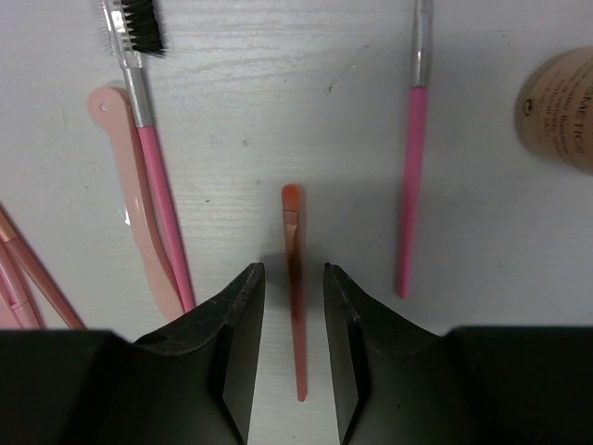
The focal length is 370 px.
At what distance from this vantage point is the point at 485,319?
0.151 m

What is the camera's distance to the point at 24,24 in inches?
5.03

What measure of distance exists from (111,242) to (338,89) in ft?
0.369

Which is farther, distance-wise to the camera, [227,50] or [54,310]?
[54,310]

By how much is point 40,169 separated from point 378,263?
0.143 metres

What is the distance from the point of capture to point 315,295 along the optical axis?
6.12 inches

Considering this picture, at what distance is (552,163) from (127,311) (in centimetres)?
18.4

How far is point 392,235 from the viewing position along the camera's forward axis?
0.142 m

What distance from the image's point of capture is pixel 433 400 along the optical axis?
0.036 m

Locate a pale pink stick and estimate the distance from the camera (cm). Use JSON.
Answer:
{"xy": [137, 193], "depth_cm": 14.5}

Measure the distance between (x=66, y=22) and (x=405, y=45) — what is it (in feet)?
0.384

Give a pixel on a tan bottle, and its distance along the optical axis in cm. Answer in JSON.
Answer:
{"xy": [561, 107], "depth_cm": 10.1}

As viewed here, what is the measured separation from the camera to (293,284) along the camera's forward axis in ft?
0.503

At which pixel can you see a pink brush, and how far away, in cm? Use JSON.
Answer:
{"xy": [410, 185], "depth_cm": 13.4}

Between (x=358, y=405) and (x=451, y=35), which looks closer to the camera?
(x=358, y=405)

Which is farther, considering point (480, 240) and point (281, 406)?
point (281, 406)

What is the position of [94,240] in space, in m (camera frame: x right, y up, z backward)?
(-0.086, -0.008, -0.156)

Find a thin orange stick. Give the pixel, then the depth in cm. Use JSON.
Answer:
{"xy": [291, 209], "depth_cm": 14.2}

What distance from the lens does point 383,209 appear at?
0.456 feet

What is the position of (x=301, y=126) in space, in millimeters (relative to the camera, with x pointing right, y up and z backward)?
(3, 34, -131)

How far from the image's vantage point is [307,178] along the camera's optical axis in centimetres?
13.8
